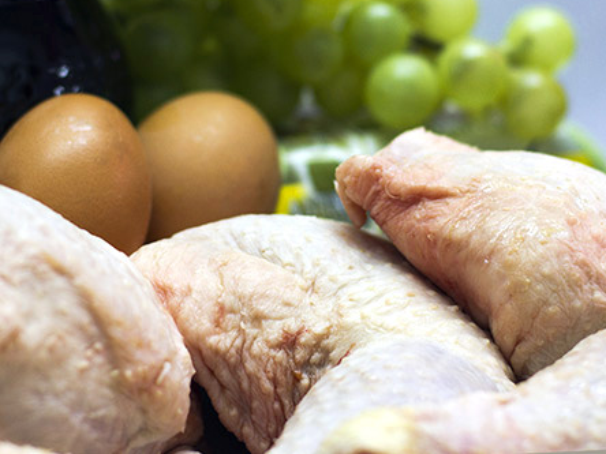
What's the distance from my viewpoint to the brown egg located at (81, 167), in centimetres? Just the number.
43.6
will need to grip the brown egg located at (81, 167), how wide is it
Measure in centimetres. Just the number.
4.9
